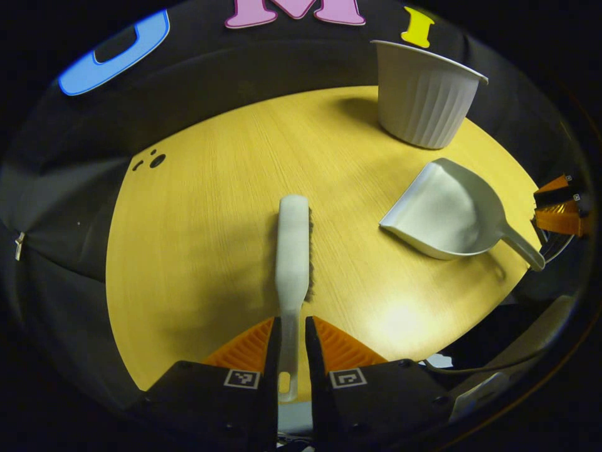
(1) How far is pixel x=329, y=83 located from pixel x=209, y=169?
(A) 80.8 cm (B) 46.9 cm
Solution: (B)
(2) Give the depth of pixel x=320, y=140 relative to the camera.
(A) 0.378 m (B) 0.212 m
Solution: (A)
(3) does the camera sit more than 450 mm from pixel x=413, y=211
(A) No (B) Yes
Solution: (A)
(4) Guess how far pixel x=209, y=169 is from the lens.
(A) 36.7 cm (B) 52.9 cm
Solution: (A)
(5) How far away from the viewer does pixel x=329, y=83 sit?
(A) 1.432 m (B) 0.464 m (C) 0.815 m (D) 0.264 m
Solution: (B)
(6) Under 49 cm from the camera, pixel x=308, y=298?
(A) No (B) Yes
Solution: (B)
